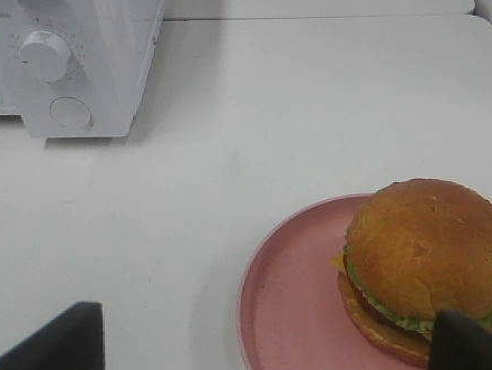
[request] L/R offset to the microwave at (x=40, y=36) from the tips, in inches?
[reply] About 6.9 inches left, I think.
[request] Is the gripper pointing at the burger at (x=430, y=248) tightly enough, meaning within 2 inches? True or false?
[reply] false
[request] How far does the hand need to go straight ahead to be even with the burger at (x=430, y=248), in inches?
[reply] About 7.4 inches.
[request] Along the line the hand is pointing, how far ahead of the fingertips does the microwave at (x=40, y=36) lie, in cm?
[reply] Around 36.0 centimetres to go.
